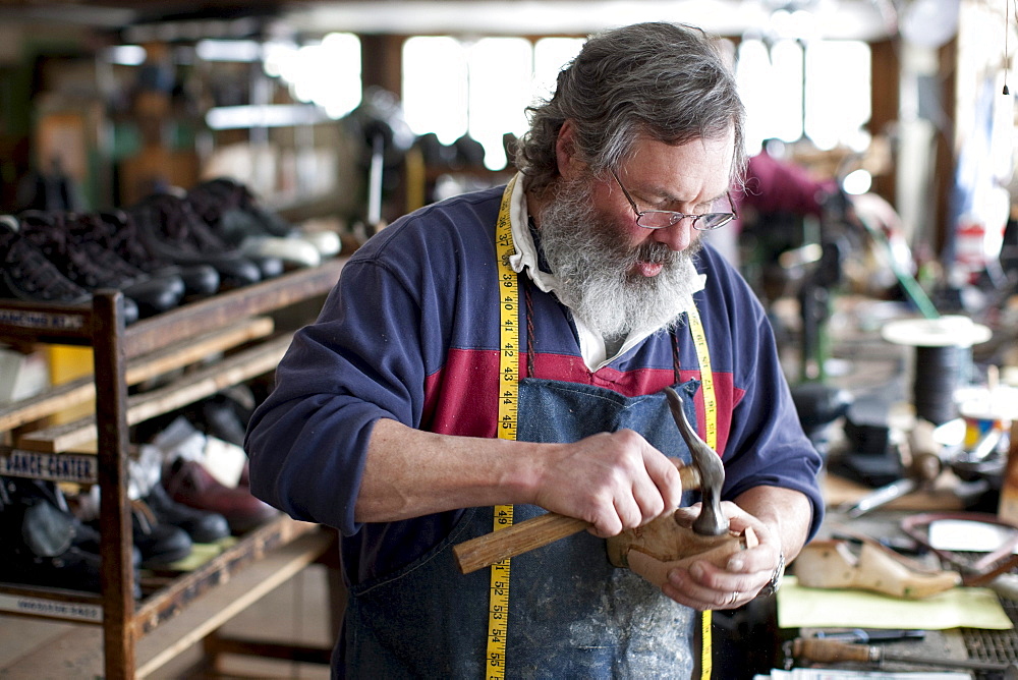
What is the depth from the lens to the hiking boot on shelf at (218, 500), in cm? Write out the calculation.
Opposite edges: (164, 468), (266, 523)
Physical span parallel to the image plane ≈ 30.7 cm
Apparent span = √((266 - 164)² + (523 - 468)²) = 116 px
Focal length ≈ 1030 px
Distance from the camera = focal length · physical span / apparent span = 1030 · 30.7 / 116 = 272.6 cm
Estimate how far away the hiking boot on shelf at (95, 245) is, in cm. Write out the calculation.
Opposite edges: (82, 213), (168, 310)
Physical span parallel to the image plane ≈ 32.2 cm
Apparent span = √((168 - 82)² + (310 - 213)²) = 130 px
Distance from the camera = focal length · physical span / apparent span = 1030 · 32.2 / 130 = 255.1 cm
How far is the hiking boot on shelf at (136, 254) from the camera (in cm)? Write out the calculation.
Opposite edges: (88, 213), (215, 293)
Physical span parallel to the image plane ≈ 39.9 cm
Apparent span = √((215 - 88)² + (293 - 213)²) = 150 px
Distance from the camera = focal length · physical span / apparent span = 1030 · 39.9 / 150 = 274.0 cm
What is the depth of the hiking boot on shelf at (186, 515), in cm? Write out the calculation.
Opposite edges: (144, 496), (225, 537)
Physical span parallel to the image plane ≈ 23.0 cm
Apparent span = √((225 - 144)² + (537 - 496)²) = 91 px
Distance from the camera = focal length · physical span / apparent span = 1030 · 23.0 / 91 = 260.3 cm
